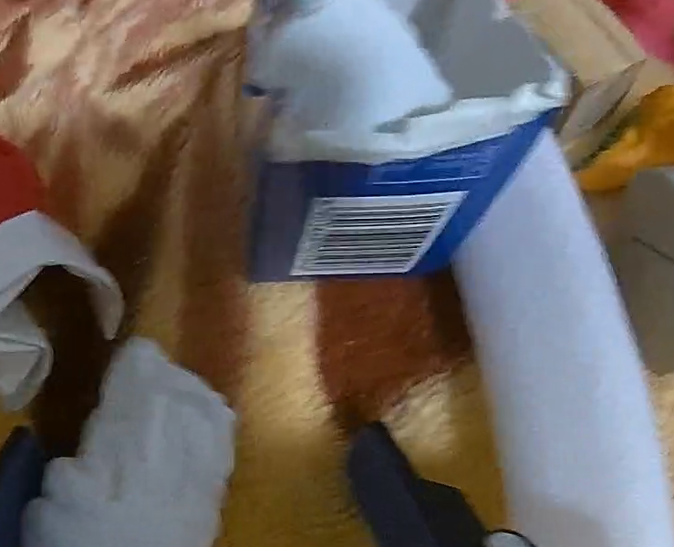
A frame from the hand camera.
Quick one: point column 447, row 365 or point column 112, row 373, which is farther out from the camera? point column 447, row 365
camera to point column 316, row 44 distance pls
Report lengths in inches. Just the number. 2.9
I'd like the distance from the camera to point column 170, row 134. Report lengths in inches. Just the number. 6.1
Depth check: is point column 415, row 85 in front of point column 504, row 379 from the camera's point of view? Yes
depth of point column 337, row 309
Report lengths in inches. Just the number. 5.3
